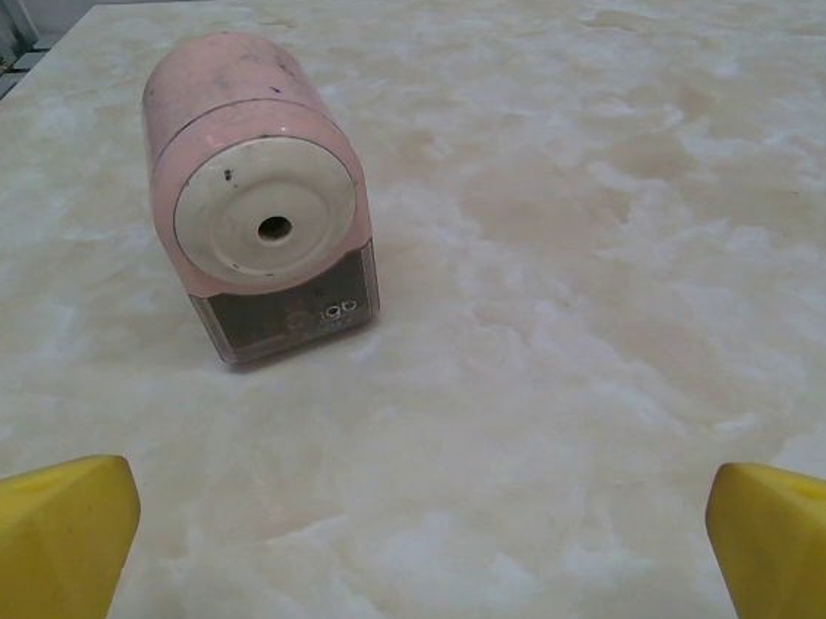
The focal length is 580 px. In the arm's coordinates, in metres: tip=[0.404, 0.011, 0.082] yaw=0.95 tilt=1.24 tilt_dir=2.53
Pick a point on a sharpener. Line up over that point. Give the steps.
Sharpener: pixel (257, 201)
Going straight down, the gripper lands at: (423, 613)
Error right in the picture ≈ -0.041 m
Error up in the picture ≈ 0.073 m
Picture right, in the arm's axes = (cos(yaw), sin(yaw)) = (cos(0.95), sin(0.95)) = (0.582, 0.813)
Picture up, in the arm's axes = (-sin(yaw), cos(yaw)) = (-0.813, 0.582)
Move = error right × picture right + error up × picture up = -0.041 × (0.582, 0.813) + 0.073 × (-0.813, 0.582) = (-0.083, 0.009) m
Goal = tip + move = (0.404, 0.011) + (-0.083, 0.009) = (0.321, 0.020) m
Length of the move = √((-0.083)² + 0.009²) = 0.083 m
Lined up already (within 0.02 m)? 0.083 ≥ 0.02, so no
